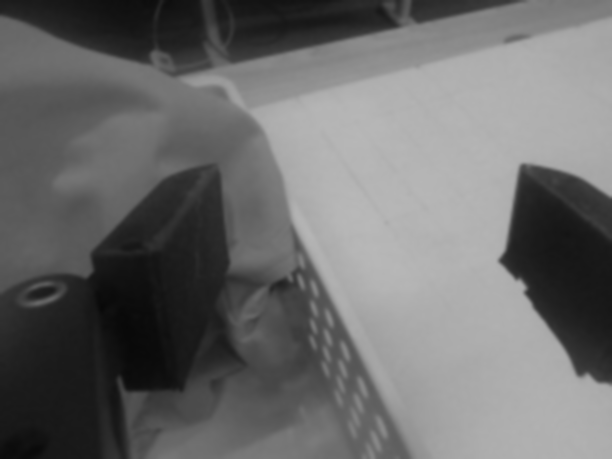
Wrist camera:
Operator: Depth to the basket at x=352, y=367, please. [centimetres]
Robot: 17.1
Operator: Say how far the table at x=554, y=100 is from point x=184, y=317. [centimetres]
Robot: 40.1
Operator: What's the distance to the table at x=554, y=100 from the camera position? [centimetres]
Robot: 38.4
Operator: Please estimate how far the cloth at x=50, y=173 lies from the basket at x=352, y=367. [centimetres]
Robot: 12.4
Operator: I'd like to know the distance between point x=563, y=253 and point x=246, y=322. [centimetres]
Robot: 13.3
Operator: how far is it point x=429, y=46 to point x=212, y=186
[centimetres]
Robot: 44.1
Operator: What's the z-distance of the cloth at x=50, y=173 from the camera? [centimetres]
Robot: 16.3
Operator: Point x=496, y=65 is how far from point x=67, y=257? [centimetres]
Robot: 39.3
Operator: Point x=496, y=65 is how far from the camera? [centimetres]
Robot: 41.8
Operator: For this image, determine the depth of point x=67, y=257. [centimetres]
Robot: 17.0
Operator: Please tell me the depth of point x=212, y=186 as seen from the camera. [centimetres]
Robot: 10.1
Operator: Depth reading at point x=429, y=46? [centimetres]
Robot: 47.5
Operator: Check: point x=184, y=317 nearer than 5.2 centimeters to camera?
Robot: no
